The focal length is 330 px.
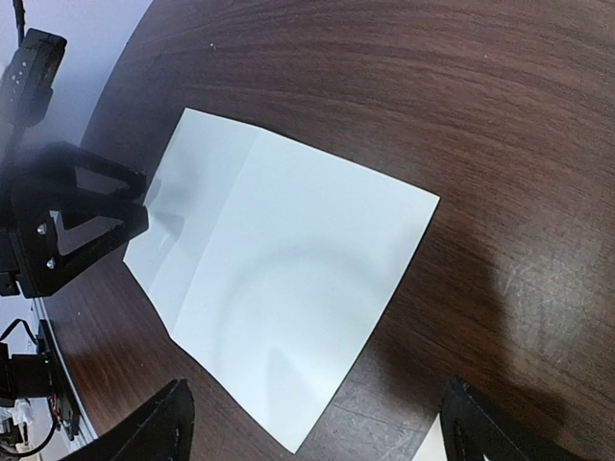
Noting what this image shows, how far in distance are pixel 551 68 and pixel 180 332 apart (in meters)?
0.25

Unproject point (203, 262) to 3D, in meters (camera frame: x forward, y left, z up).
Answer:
(0.191, 0.066, -0.021)

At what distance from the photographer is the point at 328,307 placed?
0.14m

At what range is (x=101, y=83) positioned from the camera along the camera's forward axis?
0.40 meters

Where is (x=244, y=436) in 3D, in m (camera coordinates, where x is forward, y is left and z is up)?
(0.154, 0.038, -0.116)

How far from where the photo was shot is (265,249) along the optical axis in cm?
16.7

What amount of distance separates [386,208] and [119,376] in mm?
262

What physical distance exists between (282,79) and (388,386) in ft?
0.57

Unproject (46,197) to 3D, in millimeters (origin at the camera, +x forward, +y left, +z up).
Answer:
(127, 135, 16)

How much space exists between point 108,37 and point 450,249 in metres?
0.55

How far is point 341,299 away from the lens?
14.0 centimetres

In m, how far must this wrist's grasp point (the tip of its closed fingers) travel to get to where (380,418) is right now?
0.05

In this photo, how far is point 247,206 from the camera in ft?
0.59

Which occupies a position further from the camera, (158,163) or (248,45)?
(158,163)

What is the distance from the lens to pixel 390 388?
121mm

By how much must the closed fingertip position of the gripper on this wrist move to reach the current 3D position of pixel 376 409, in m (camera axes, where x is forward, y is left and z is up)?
(0.030, -0.025, -0.022)

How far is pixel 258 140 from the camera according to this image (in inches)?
7.26

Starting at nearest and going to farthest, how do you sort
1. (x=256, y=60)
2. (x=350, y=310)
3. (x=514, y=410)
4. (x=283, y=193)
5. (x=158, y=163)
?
(x=514, y=410)
(x=350, y=310)
(x=283, y=193)
(x=256, y=60)
(x=158, y=163)

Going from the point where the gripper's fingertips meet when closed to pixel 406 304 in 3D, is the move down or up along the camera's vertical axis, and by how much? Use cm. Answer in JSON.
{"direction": "up", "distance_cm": 2.4}

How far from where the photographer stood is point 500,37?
118 mm

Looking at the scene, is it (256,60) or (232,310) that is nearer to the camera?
(232,310)

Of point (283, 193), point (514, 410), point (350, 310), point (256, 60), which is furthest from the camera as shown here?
point (256, 60)

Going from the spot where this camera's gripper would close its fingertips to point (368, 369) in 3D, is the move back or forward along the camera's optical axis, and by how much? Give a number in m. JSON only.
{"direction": "forward", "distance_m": 0.036}

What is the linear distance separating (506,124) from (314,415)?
15.4cm

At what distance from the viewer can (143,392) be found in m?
0.21

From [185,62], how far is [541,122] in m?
0.28

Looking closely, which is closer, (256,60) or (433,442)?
(433,442)
